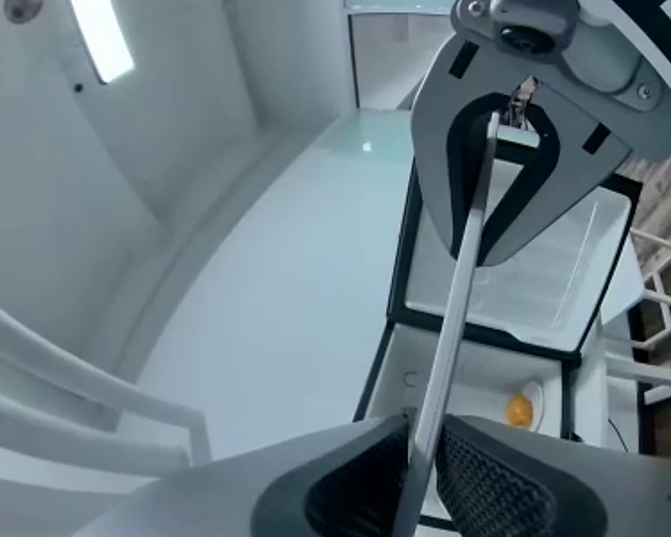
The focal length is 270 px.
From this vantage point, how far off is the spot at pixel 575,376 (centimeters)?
38.8 centimeters

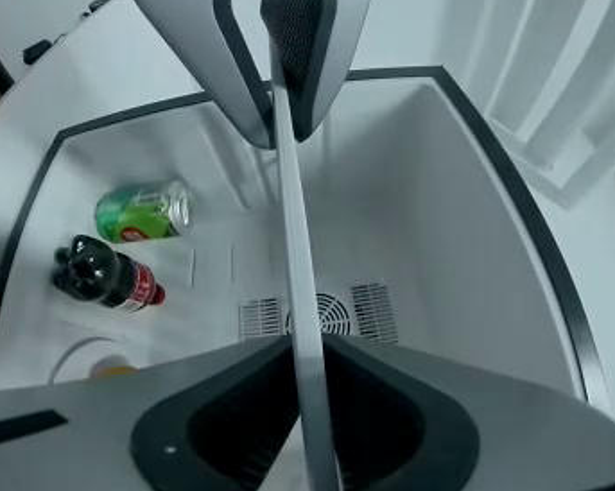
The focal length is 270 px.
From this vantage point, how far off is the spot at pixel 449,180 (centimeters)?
22.5 centimeters

